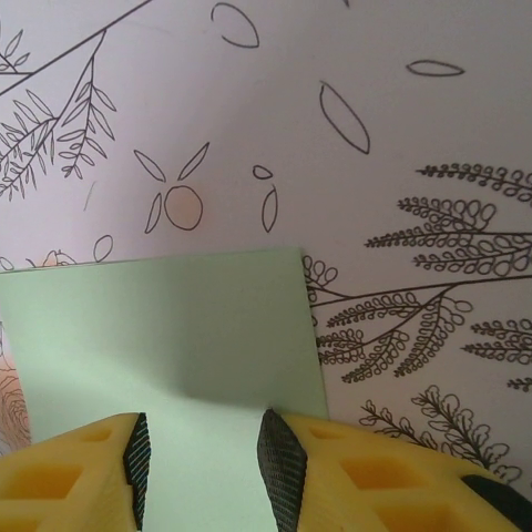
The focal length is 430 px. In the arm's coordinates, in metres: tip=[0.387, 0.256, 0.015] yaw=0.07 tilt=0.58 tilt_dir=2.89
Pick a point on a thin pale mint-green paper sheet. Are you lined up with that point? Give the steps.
Thin pale mint-green paper sheet: pixel (196, 343)
Spot straight below the gripper: (223, 419)
Error right in the image: about -0.006 m
Error up in the image: about 0.017 m
Image right, in the arm's axes = (cos(yaw), sin(yaw)) = (cos(0.07), sin(0.07)) = (0.998, 0.070)
Image up, in the arm's axes = (-sin(yaw), cos(yaw)) = (-0.070, 0.998)
Move = error right * image right + error up * image up = -0.006 * (0.998, 0.070) + 0.017 * (-0.070, 0.998) = (-0.007, 0.017) m
New position = tip + move = (0.387, 0.256) + (-0.007, 0.017) = (0.380, 0.273) m
Distance to move = sqrt((-0.007)^2 + 0.017^2) = 0.018 m
Lined up (within 0.02 m)? 0.018 < 0.02, so yes
